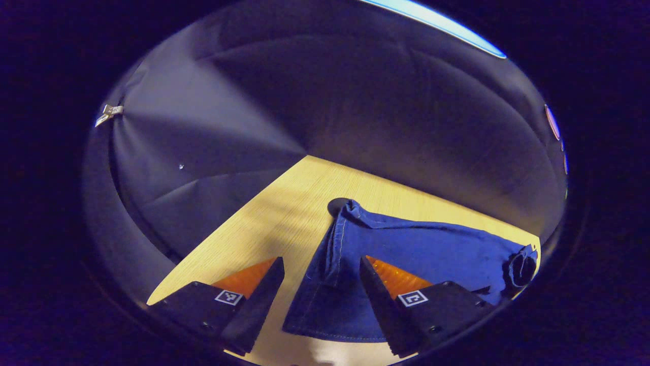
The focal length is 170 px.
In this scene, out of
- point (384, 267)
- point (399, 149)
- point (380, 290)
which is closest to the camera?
point (380, 290)

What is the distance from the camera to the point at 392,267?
109 millimetres

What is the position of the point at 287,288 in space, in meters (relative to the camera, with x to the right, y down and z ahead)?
(-0.040, 0.124, 0.138)

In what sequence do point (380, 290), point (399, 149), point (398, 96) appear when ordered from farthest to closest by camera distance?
point (399, 149), point (398, 96), point (380, 290)

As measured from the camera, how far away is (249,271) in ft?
0.326

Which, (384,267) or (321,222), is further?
(321,222)

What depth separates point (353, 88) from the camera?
184 mm

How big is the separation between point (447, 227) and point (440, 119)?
0.187m

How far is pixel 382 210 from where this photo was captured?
241 millimetres

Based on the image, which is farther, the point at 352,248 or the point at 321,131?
the point at 321,131

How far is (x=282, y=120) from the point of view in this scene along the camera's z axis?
0.917ft

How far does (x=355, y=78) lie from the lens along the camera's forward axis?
169 millimetres

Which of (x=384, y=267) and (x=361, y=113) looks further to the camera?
(x=361, y=113)

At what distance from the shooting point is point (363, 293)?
0.135 m

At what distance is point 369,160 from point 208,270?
1.064 ft

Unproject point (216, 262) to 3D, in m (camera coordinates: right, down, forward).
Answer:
(-0.137, 0.109, 0.150)

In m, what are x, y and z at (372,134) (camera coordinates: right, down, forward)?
(0.077, -0.092, 0.238)

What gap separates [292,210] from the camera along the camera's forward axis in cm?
22.9

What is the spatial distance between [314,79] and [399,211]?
0.876 feet

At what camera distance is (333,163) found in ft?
1.105

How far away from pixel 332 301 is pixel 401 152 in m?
0.257

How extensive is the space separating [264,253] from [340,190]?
0.539 feet

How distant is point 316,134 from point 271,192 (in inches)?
5.62
